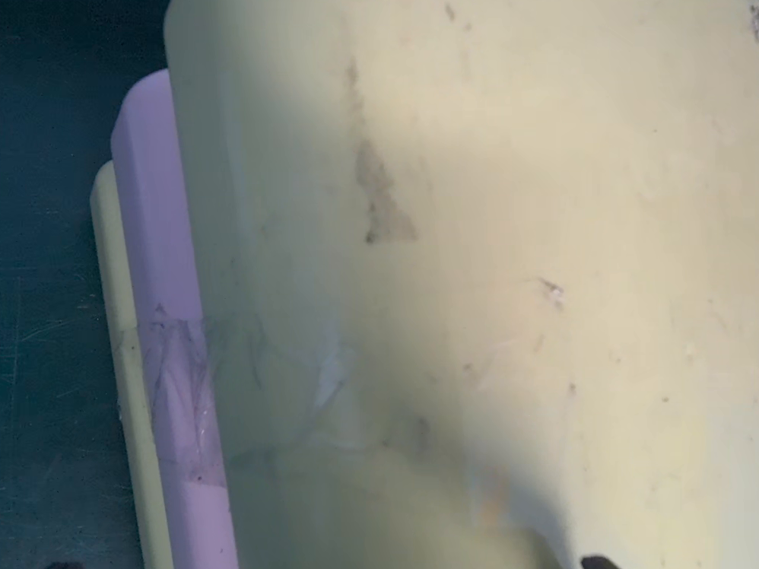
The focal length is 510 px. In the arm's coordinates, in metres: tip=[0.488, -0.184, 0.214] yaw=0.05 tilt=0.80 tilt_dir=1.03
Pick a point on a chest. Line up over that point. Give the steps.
Chest: pixel (481, 177)
Where the gripper would land: (336, 542)
Gap right in the image ≈ 0.016 m
Gap up in the image ≈ 0.061 m
Image right, in the arm's axes = (cos(yaw), sin(yaw)) = (cos(0.05), sin(0.05)) = (0.999, 0.050)
Image up, in the arm's axes = (-sin(yaw), cos(yaw)) = (-0.050, 0.999)
Move = gap right · image right + gap up · image up = 0.016 · (0.999, 0.050) + 0.061 · (-0.050, 0.999) = (0.013, 0.062) m
New position = tip + move = (0.488, -0.184) + (0.013, 0.062) = (0.501, -0.122) m
Length of the move = √(0.013² + 0.062²) = 0.063 m
Lined up before the move (within 0.02 m)? 0.063 ≥ 0.02, so no
